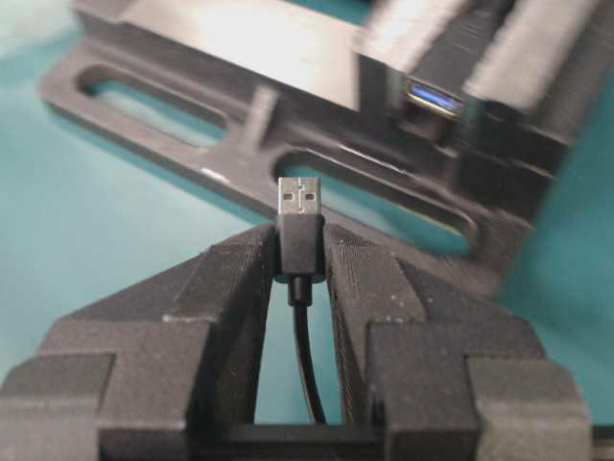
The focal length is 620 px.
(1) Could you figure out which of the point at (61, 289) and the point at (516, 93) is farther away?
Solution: The point at (61, 289)
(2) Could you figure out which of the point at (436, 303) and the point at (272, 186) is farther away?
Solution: The point at (272, 186)
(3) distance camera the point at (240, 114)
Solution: About 0.214 m
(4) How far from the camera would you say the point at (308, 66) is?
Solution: About 0.203 m
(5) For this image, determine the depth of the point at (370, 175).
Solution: About 0.193 m
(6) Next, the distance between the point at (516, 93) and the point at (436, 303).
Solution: About 0.082 m
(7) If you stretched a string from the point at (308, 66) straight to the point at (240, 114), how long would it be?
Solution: About 0.029 m
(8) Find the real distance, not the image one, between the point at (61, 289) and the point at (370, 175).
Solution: About 0.099 m
